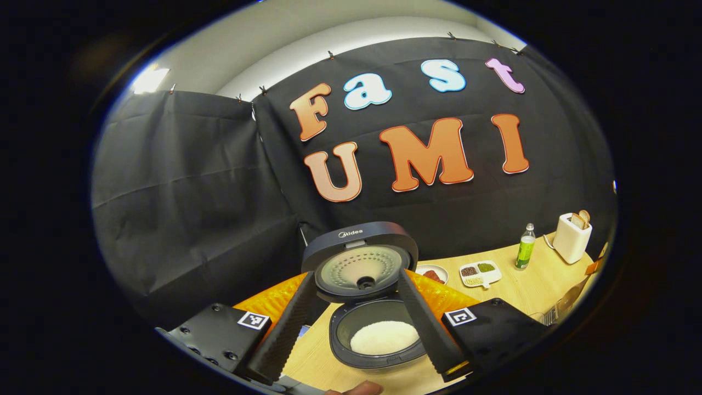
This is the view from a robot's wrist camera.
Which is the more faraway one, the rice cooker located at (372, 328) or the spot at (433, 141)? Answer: spot at (433, 141)
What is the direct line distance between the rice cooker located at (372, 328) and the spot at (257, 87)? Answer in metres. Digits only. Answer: 1.837
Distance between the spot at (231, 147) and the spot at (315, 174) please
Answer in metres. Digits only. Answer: 0.538
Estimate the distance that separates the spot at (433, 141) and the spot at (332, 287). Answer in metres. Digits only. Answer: 0.719
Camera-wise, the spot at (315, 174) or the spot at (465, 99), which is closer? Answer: spot at (465, 99)
